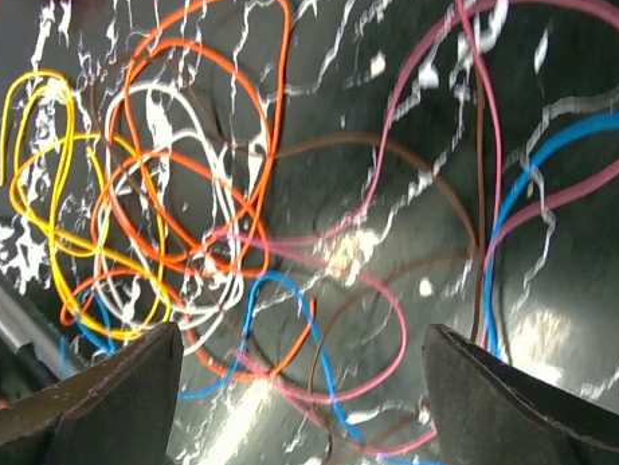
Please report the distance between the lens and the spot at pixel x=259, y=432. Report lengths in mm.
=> Looks like 277 millimeters.
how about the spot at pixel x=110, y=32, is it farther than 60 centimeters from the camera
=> No
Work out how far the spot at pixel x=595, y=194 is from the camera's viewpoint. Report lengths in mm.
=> That's 179 millimeters.
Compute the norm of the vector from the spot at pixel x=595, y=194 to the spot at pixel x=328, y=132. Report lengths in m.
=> Looks like 0.105 meters.
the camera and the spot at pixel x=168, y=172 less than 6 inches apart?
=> No
